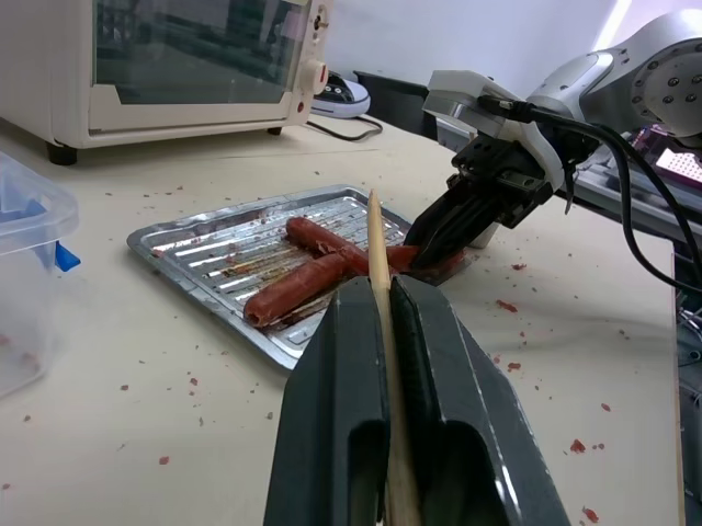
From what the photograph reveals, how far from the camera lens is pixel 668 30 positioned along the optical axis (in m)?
0.281

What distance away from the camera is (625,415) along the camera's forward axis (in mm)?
246

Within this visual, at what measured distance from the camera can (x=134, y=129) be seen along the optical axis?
36.1 cm

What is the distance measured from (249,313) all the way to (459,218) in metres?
0.174

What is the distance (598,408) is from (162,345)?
9.44 inches

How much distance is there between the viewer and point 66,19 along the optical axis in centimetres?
28.0

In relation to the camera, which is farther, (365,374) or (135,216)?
(135,216)

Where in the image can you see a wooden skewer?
(377,256)

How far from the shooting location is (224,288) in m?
0.245

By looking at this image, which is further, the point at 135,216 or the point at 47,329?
the point at 135,216

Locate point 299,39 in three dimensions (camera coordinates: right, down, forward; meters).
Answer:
(-0.052, -0.267, 0.507)

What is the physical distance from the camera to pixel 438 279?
1.063ft

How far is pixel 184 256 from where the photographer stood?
262mm

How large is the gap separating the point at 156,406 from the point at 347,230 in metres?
0.215

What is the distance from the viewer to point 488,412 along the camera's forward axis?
0.061 metres

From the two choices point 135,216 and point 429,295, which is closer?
point 429,295

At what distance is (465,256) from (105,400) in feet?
0.971

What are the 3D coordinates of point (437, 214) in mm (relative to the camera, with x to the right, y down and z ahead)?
(71, -40, 331)
